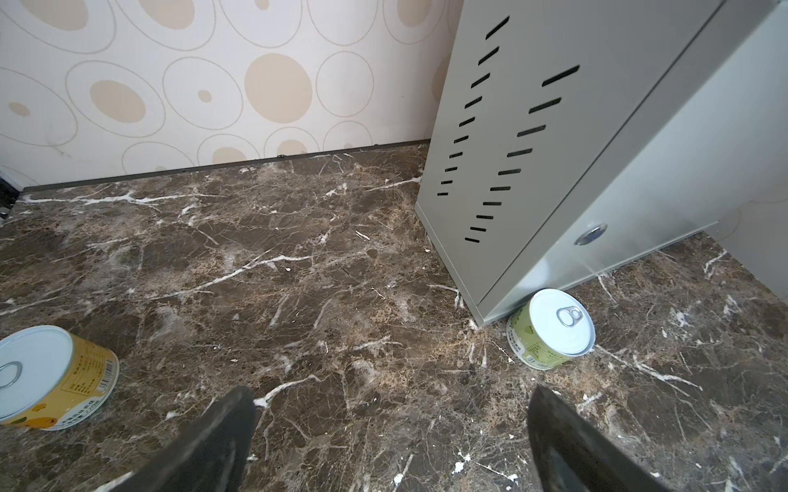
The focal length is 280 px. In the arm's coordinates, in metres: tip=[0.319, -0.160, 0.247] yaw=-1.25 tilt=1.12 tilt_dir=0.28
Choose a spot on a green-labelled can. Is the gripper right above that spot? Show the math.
Green-labelled can: pixel (551, 333)
Where the gripper would land: (365, 448)
Error right in the picture ≈ 0.201 m
Error up in the picture ≈ 0.095 m
Picture right, in the arm's axes = (cos(yaw), sin(yaw)) = (cos(-1.25), sin(-1.25)) = (0.315, -0.949)
Picture up, in the arm's axes = (-sin(yaw), cos(yaw)) = (0.949, 0.315)
Move = error right × picture right + error up × picture up = 0.201 × (0.315, -0.949) + 0.095 × (0.949, 0.315) = (0.153, -0.161) m
Target = tip + move = (0.319, -0.160) + (0.153, -0.161) = (0.472, -0.321) m
Distance to move = √(0.153² + (-0.161)²) = 0.222 m
Lined up (within 0.02 m)? 0.222 ≥ 0.02, so no
